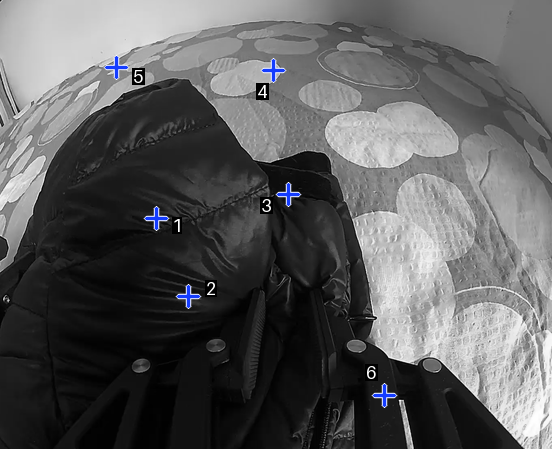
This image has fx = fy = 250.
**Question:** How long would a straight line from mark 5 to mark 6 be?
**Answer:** 71.5 centimeters

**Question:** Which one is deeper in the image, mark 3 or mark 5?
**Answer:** mark 5

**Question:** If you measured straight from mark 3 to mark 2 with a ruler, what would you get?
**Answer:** 7.0 centimeters

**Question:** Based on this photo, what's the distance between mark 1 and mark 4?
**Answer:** 30.5 centimeters

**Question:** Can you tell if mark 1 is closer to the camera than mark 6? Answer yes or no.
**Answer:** no

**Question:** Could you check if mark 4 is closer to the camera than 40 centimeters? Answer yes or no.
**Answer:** yes

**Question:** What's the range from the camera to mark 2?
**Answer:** 9.0 centimeters

